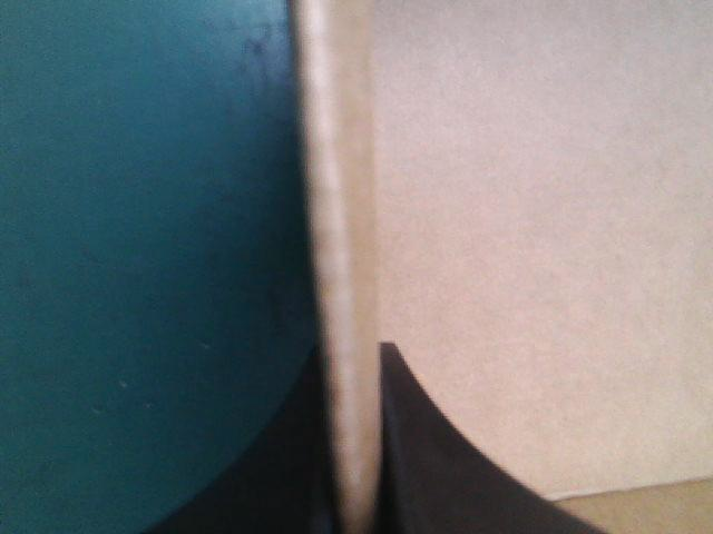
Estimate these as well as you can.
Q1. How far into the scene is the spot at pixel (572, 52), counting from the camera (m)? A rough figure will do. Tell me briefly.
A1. Approximately 0.16 meters.

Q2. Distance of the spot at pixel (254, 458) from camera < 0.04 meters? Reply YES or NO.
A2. NO

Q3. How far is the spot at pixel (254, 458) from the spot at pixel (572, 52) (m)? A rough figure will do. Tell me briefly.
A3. Just about 0.14 meters.

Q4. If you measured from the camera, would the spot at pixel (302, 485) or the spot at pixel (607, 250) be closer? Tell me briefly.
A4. It looks like the spot at pixel (302, 485) is nearer.

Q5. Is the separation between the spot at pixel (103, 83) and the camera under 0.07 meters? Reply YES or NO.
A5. NO

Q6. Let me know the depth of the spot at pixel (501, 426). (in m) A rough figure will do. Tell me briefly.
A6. Estimated at 0.19 meters.

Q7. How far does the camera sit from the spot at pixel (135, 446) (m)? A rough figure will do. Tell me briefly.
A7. The depth is 0.18 meters.

